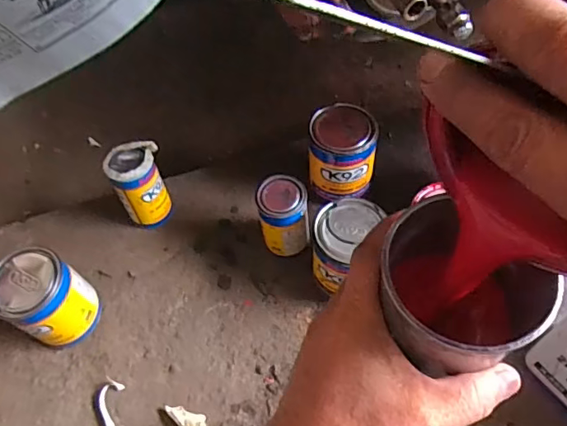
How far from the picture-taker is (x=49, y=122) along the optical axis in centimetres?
114.2

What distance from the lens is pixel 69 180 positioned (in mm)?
1169

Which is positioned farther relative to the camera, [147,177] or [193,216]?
[193,216]

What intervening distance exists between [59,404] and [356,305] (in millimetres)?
638

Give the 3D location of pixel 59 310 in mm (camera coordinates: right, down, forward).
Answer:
(-304, 133, 699)

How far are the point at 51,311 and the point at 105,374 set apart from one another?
135mm

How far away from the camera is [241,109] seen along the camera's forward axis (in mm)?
1238

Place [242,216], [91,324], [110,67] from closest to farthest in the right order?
[91,324] → [242,216] → [110,67]

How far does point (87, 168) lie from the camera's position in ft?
3.900

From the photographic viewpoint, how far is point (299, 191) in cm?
73.7

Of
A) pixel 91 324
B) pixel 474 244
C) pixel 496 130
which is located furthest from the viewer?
pixel 91 324

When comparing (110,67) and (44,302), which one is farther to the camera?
(110,67)

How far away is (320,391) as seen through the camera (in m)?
0.259

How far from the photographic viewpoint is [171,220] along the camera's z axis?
88.6 centimetres

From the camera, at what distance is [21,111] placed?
1.149 metres

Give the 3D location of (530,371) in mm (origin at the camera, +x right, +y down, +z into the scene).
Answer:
(330, 211, 687)

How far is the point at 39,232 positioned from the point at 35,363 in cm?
24.2

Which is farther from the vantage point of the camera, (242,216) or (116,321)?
(242,216)

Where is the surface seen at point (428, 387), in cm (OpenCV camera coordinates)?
(7.1, 8.6, 25.3)

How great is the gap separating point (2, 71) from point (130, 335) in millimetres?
556

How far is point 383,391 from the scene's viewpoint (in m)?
0.252

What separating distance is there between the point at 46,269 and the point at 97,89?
0.572m

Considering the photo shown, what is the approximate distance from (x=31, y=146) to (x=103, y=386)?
0.640 meters
